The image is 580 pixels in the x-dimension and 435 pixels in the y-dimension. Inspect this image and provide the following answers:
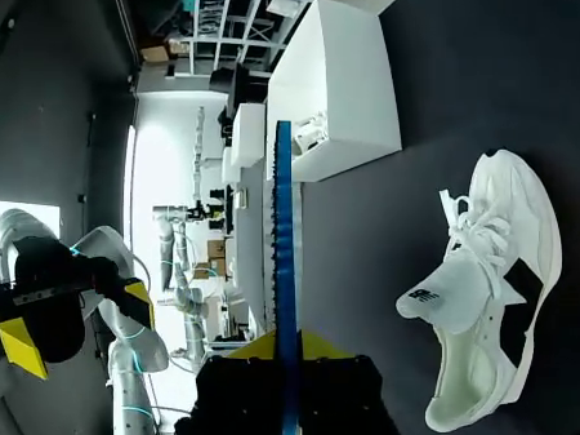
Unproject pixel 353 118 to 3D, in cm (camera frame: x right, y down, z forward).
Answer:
(9.6, -15.1, 38.3)

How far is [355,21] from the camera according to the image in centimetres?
40.7

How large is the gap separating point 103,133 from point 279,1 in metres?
3.66

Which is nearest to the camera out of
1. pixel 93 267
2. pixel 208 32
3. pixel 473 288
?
pixel 473 288

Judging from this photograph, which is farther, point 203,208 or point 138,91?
point 138,91

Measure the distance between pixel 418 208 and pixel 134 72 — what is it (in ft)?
18.14

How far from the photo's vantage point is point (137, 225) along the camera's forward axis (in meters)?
4.27

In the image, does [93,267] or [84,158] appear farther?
[84,158]

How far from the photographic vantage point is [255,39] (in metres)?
3.53

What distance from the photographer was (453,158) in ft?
1.04

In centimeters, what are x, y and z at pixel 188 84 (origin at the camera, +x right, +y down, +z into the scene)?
(-184.6, -245.9, 430.7)

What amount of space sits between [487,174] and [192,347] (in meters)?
1.94

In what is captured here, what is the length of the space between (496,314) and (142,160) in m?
5.07

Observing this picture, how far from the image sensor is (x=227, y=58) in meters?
4.21

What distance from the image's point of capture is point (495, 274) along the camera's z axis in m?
0.17

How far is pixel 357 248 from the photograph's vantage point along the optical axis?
559mm

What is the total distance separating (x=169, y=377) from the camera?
13.430 feet

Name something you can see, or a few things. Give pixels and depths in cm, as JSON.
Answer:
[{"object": "insole", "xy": [284, 276], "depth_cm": 10.1}, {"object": "shoe", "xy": [493, 288], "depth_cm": 17.2}]
